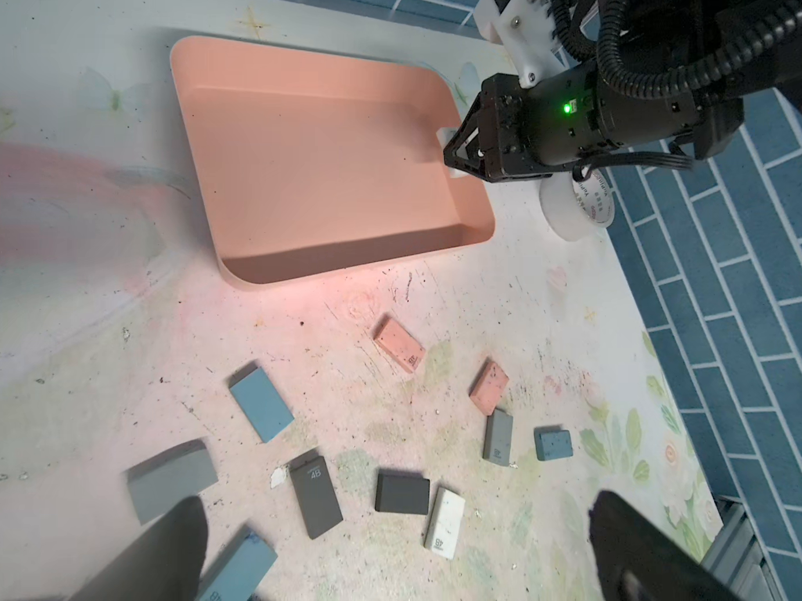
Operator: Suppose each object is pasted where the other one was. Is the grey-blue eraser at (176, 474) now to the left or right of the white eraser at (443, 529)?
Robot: Right
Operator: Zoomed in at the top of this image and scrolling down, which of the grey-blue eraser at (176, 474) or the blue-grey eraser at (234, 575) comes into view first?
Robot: The grey-blue eraser
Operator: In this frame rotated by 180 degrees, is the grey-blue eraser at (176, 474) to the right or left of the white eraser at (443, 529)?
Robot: Right
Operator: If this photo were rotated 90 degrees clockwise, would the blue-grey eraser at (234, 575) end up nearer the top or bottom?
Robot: Top
